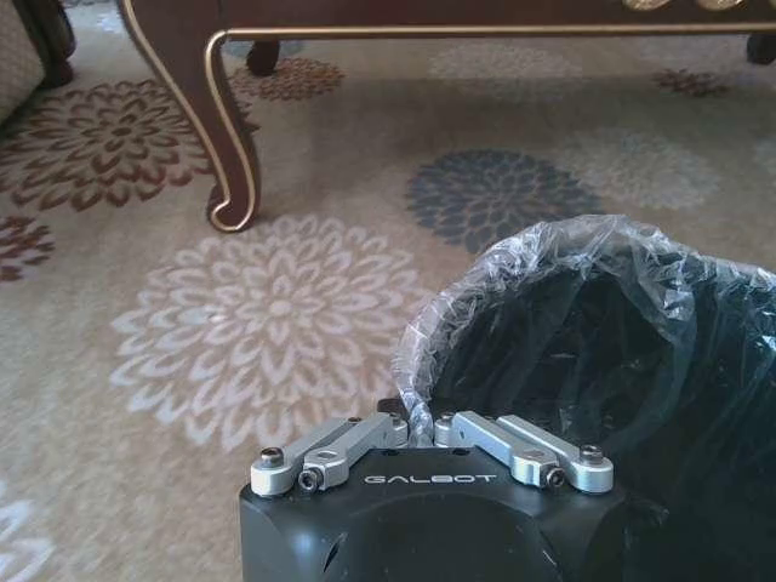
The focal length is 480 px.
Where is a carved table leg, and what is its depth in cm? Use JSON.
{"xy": [264, 53], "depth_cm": 126.8}
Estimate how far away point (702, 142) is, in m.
1.094
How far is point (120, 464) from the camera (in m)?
0.522
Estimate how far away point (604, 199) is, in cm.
91.8
